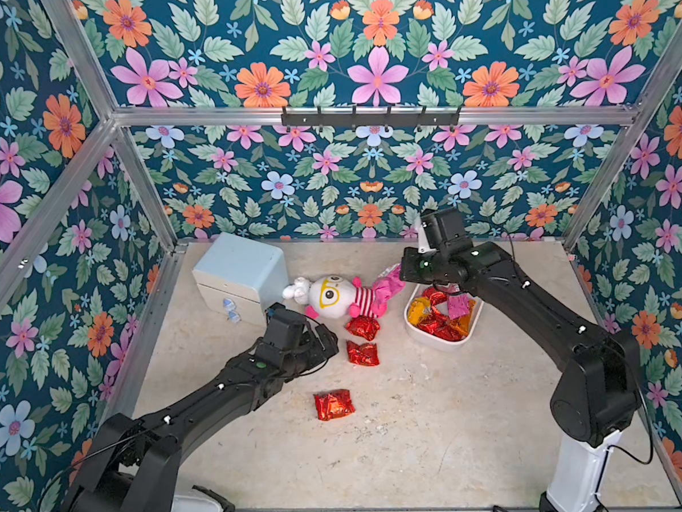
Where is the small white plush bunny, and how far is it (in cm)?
(298, 290), 105.6 cm
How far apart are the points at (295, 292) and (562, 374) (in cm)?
67.9
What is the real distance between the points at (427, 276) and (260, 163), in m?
0.553
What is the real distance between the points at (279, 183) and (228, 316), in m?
0.372
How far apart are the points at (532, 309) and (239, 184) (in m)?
0.825
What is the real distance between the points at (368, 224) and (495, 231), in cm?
38.0
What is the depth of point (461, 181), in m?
1.111
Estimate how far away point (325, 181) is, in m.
1.113
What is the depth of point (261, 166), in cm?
107.2
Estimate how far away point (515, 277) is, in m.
0.606
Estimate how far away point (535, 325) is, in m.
0.557
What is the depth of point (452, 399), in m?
0.923
